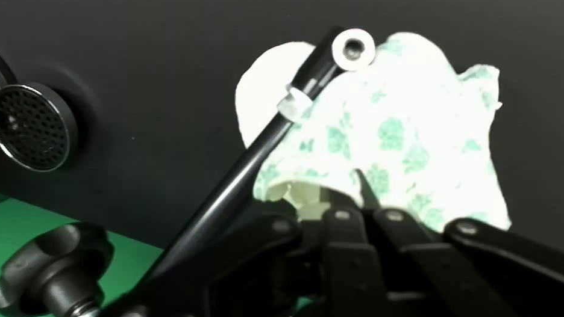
more remote of the cloth near x=407, y=133 and the surface at x=220, y=40: The surface at x=220, y=40
distance camera to the surface at x=178, y=196: 17.9 in
camera depth of the surface at x=511, y=70: 13.3 in
